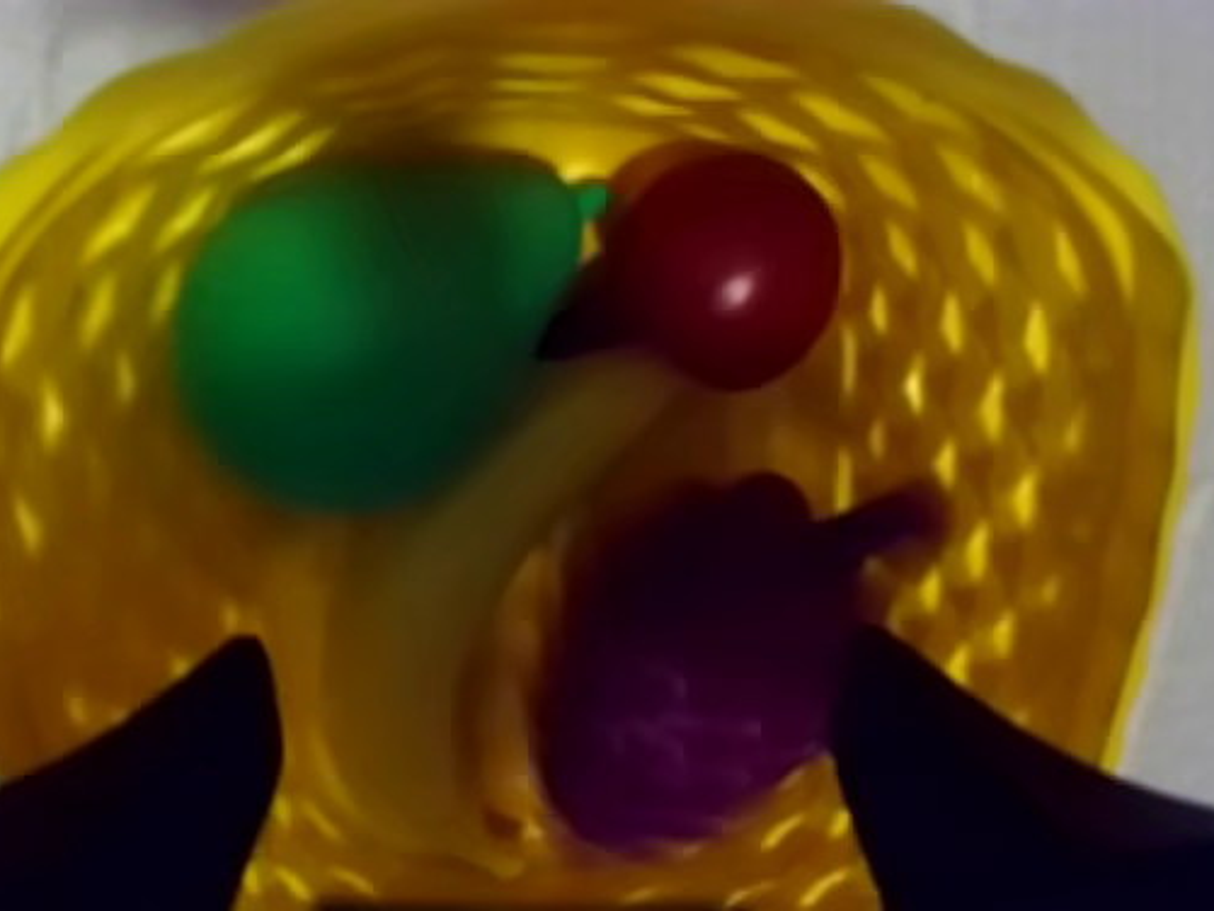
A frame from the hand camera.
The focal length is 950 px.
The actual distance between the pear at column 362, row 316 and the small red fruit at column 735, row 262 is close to 6.9 cm.
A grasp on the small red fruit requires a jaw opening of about 4.8 cm.
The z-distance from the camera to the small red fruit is 17.0 cm.
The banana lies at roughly 19.0 cm from the camera.
